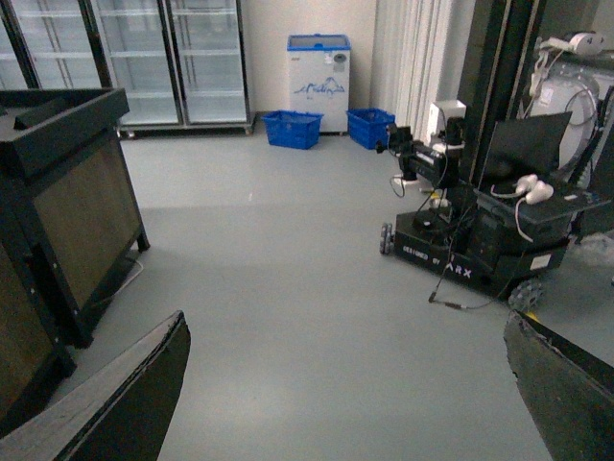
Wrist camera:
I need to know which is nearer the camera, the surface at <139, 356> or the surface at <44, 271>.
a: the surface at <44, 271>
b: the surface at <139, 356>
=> b
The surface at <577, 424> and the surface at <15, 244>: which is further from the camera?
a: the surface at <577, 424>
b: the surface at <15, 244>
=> b
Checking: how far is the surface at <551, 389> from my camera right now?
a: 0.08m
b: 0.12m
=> a
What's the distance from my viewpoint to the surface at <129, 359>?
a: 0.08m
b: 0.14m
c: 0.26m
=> a
